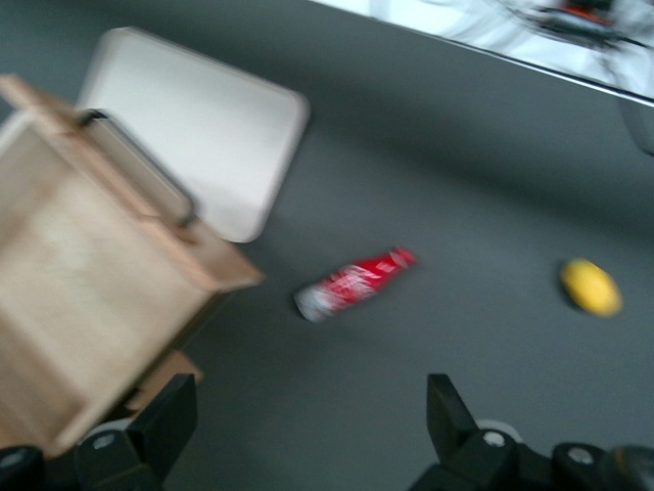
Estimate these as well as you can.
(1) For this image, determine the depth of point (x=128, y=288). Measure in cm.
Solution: 41.7
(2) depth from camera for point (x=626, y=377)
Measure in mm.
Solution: 597
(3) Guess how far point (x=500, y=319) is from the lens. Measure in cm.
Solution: 61.6
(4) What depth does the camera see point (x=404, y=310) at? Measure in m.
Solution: 0.628
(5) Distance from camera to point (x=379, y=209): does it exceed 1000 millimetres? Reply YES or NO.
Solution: NO
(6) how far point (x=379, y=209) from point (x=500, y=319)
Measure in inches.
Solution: 10.1
